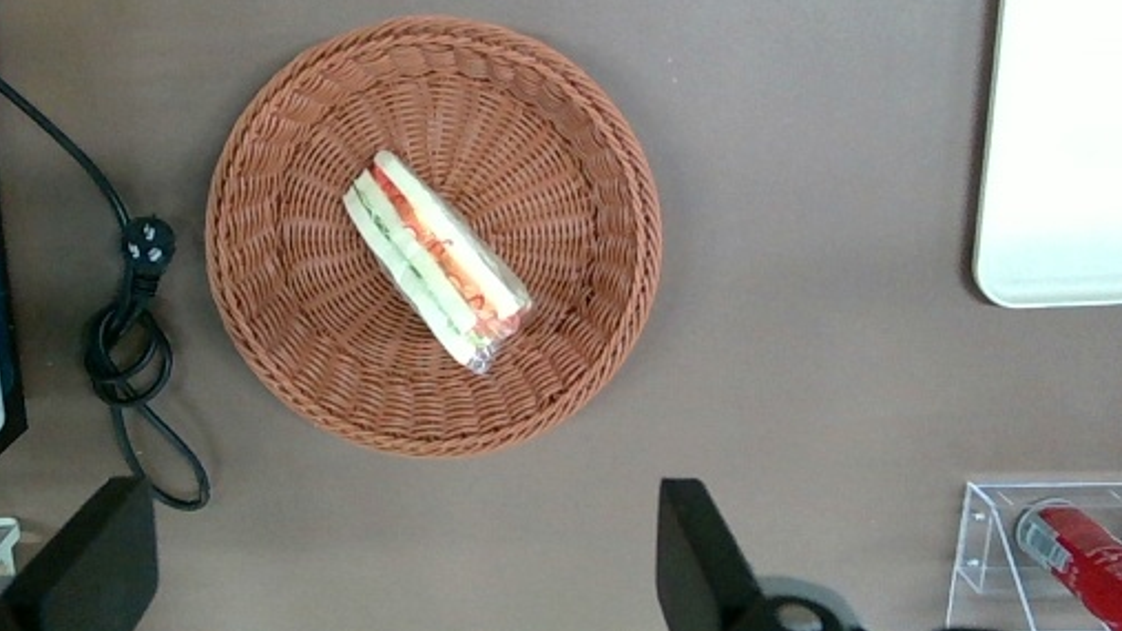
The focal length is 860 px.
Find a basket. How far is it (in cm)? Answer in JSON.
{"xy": [293, 315], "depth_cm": 59.8}
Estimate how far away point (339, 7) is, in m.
0.569
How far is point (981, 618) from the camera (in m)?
0.681
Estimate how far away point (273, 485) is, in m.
0.651
